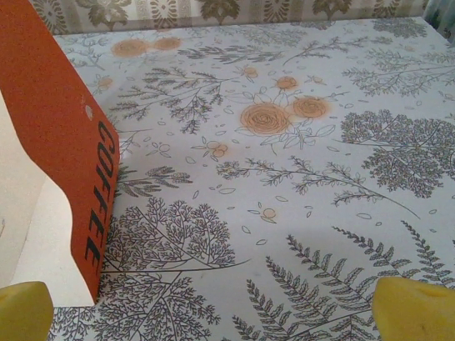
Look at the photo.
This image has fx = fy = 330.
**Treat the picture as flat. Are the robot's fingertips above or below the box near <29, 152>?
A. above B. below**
B

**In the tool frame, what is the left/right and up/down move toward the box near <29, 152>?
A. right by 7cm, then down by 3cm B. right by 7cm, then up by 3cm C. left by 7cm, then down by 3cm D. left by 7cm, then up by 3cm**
D

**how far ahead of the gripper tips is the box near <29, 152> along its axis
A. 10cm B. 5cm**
B

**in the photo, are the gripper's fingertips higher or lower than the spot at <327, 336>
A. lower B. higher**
B

